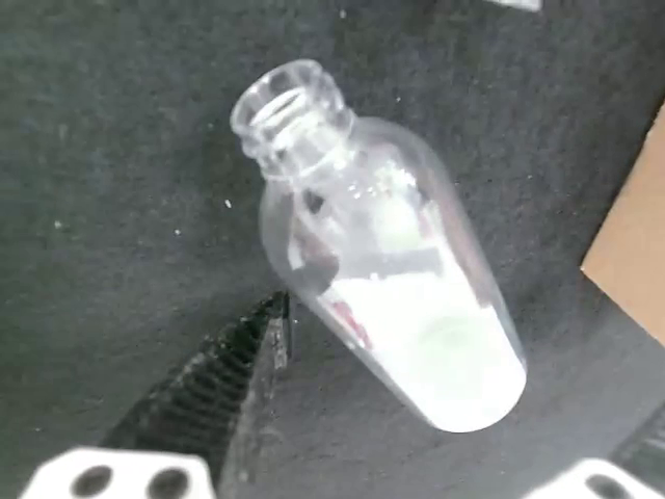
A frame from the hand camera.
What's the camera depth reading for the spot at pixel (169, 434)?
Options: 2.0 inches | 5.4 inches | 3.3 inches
3.3 inches

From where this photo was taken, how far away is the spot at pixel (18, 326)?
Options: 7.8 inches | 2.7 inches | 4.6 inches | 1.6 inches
4.6 inches

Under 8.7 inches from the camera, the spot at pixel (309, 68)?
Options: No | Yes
Yes

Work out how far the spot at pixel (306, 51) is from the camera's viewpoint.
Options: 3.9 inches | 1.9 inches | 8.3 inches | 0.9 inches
3.9 inches

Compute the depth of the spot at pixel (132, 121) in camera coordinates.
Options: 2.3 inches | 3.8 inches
3.8 inches

